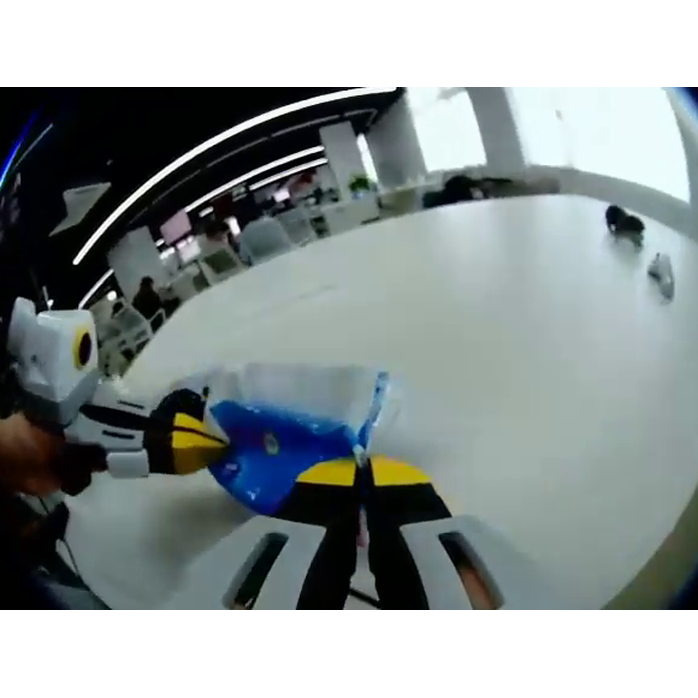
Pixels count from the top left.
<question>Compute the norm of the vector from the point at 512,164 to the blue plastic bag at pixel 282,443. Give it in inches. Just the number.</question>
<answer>120.2</answer>
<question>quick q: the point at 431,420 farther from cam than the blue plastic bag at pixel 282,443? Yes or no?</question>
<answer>Yes.</answer>
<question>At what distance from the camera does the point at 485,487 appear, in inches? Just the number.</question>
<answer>5.3</answer>
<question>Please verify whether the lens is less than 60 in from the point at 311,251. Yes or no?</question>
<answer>Yes.</answer>
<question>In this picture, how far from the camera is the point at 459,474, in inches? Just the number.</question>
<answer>6.0</answer>
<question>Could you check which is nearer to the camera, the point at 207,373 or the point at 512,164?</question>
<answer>point at 207,373</answer>
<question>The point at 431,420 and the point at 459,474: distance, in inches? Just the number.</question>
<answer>2.2</answer>
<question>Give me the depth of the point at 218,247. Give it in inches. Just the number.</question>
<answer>87.5</answer>
